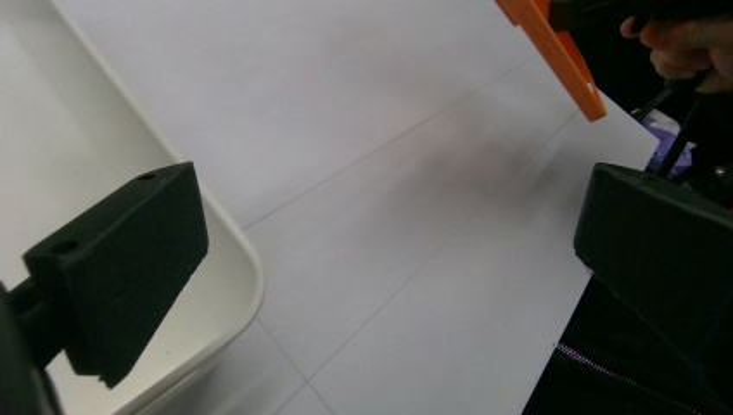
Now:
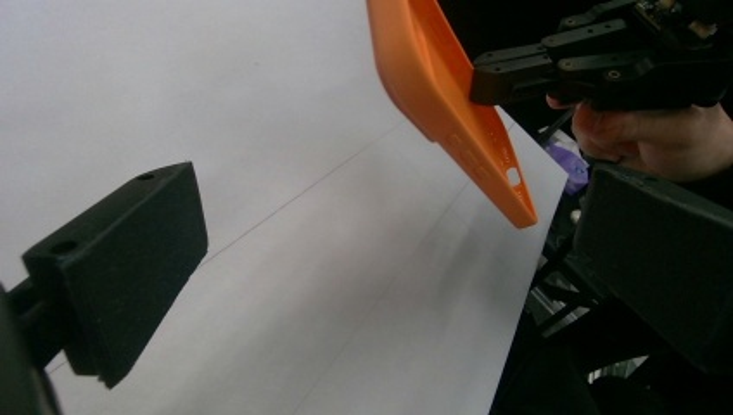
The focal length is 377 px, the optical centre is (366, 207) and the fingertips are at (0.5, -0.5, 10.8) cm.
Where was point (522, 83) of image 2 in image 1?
[590, 7]
